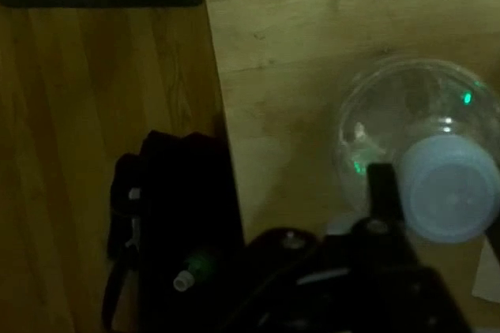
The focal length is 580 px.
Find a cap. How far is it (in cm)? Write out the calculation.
Location: (449, 175)
Edge pixels: (442, 135), (461, 241)
Size in the image = sqrt((461 - 442)**2 + (241 - 135)**2) = 108 px
Physical size ~ 2.8 cm
Depth = focal length * physical size / size in the image = 580 * 2.8 / 108 = 15.0 cm
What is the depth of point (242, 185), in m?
0.401
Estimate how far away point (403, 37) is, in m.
0.375
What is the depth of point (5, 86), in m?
1.371
